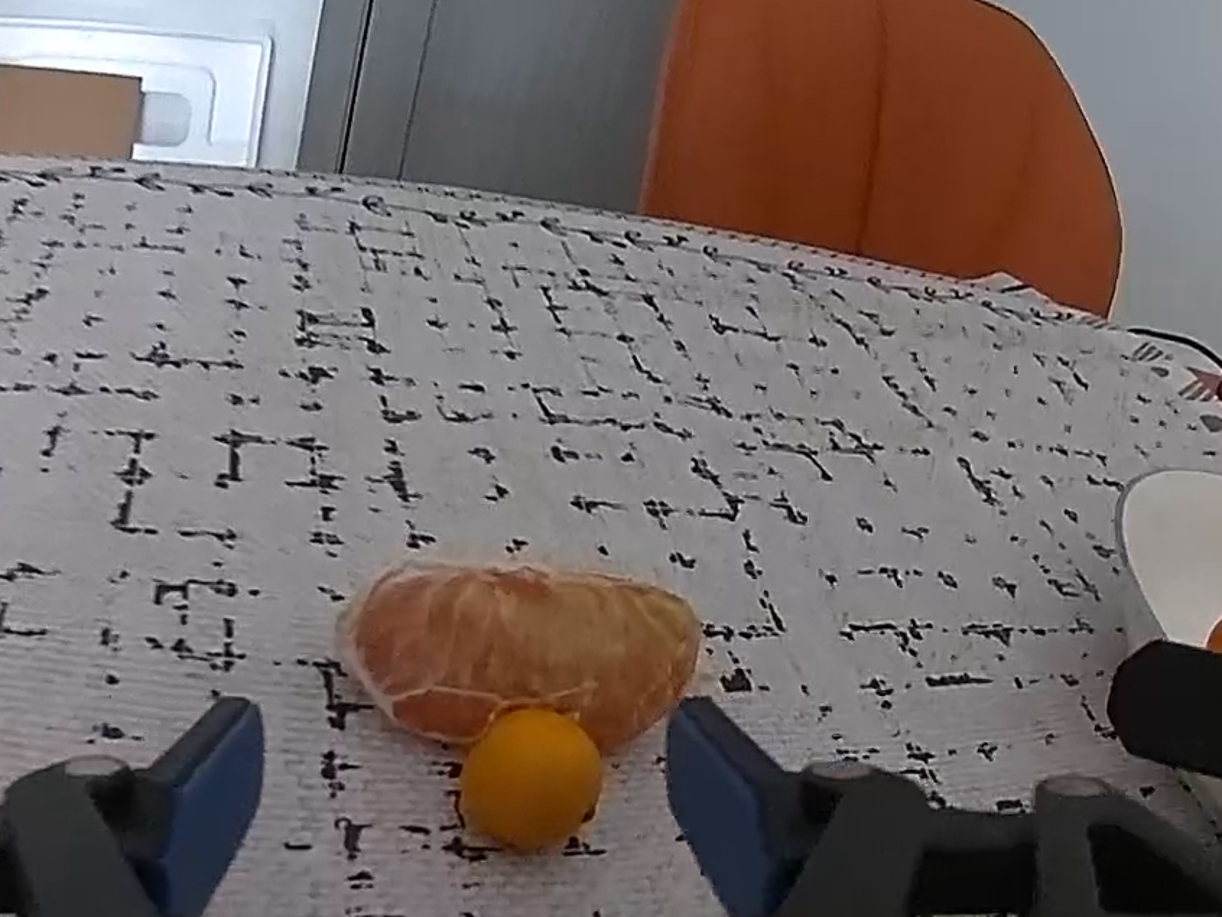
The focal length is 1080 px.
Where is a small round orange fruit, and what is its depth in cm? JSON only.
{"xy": [533, 774], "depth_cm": 17.9}
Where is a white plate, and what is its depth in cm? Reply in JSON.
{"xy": [1206, 546], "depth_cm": 29.2}
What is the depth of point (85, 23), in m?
1.45
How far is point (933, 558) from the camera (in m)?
0.29
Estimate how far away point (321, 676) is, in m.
0.21
